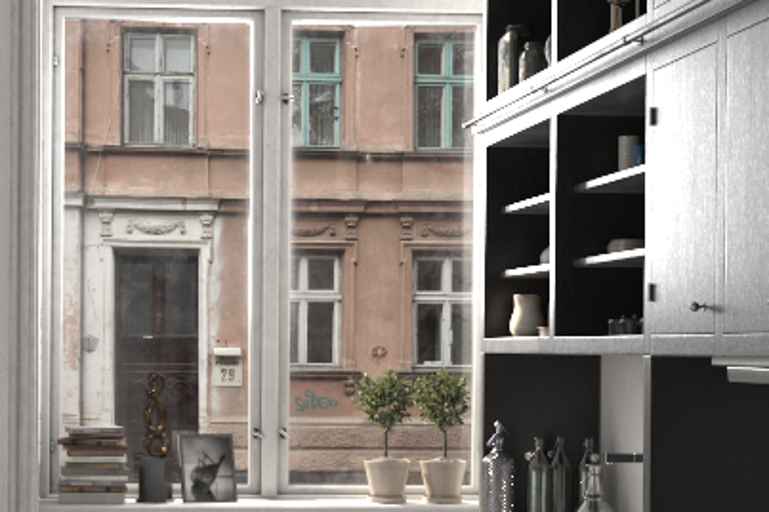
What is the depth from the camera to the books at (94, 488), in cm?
639.3
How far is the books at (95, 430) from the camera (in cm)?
641.4
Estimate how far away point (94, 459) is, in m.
6.399
